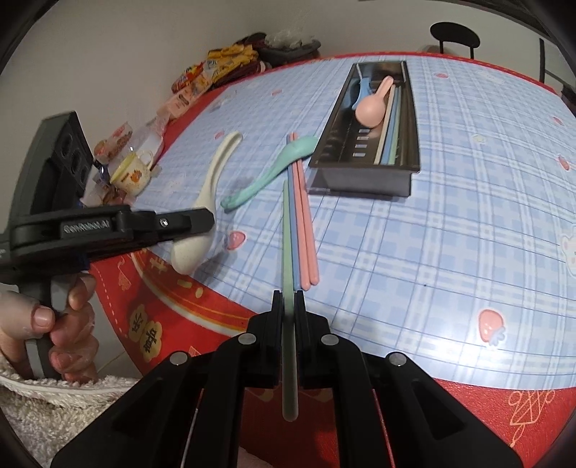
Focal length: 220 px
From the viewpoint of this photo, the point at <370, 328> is 14.1 centimeters away.
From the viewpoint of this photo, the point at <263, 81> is 50.9 centimeters away.
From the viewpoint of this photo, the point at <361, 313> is 14.9 centimeters away.
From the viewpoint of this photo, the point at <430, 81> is 24.6 centimeters away.
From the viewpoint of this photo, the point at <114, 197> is 47.6 centimeters away.
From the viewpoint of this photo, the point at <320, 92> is 34.0 centimeters away.
